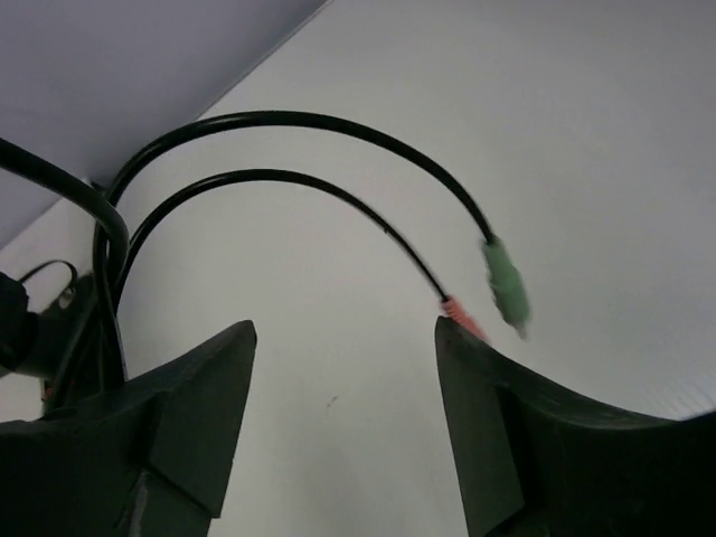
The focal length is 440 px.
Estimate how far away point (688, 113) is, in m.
0.30
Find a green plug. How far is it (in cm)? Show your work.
Position in the image: (506, 280)
Edges: (494, 241), (522, 338)
Size in pixels = sqrt((522 - 494)^2 + (338 - 241)^2) = 101 px
Real size: about 7.3 cm
Distance = focal length * real size / size in pixels = 440 * 7.3 / 101 = 31.8 cm
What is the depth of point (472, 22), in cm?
42.3
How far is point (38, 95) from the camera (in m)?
0.55
